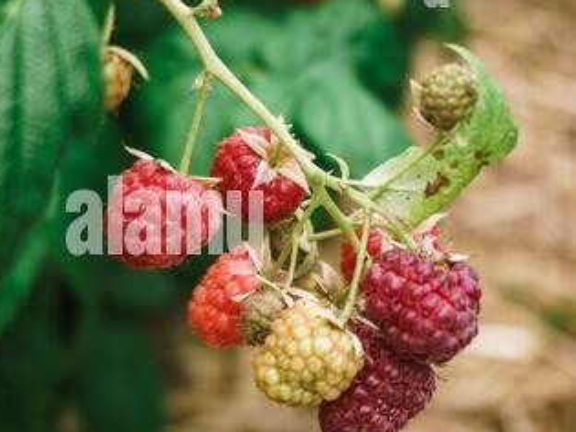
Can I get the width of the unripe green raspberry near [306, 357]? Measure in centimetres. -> About 1.6 centimetres.
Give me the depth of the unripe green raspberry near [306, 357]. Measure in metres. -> That's 0.252 metres.
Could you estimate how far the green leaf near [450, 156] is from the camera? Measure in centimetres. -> That's 25.4 centimetres.
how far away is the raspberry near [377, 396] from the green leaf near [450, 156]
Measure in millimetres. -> ~38 millimetres
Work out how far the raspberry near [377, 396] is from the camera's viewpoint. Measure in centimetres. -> Close to 25.9 centimetres.
